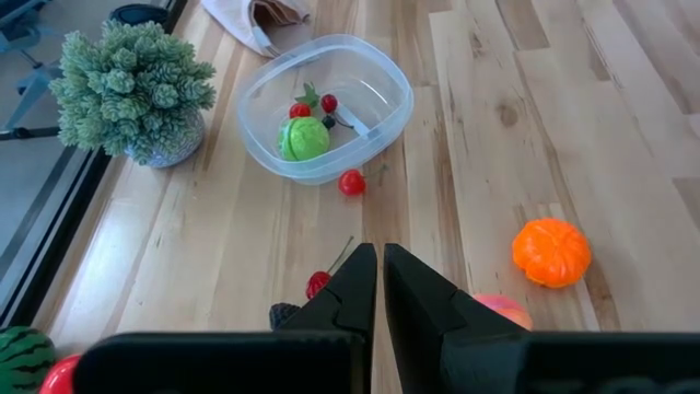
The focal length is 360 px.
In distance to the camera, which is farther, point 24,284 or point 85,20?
point 85,20

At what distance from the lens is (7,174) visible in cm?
217.0

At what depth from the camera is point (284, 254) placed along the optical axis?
0.332 meters

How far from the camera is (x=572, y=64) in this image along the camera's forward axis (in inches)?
15.46

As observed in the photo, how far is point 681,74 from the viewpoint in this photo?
0.358 m

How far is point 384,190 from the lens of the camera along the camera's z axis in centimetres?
34.9

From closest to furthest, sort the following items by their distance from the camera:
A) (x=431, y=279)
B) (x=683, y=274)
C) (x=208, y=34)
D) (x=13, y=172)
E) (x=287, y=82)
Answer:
1. (x=431, y=279)
2. (x=683, y=274)
3. (x=287, y=82)
4. (x=208, y=34)
5. (x=13, y=172)

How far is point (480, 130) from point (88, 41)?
1.280ft

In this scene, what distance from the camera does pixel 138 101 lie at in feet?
1.066

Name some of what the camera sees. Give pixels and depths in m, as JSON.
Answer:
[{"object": "tub", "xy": [372, 96], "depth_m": 0.419}, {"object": "red ball", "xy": [350, 182], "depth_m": 0.341}]

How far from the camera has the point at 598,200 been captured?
1.001 feet

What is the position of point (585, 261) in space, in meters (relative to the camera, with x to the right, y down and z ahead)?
(0.169, 0.044, 0.255)

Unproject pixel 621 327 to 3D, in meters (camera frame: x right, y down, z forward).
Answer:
(0.195, 0.092, 0.253)

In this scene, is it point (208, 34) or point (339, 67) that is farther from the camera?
point (208, 34)

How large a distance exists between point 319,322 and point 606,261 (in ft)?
0.990

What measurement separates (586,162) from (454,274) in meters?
0.167

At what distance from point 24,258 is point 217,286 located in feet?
0.730

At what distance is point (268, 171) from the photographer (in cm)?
38.7
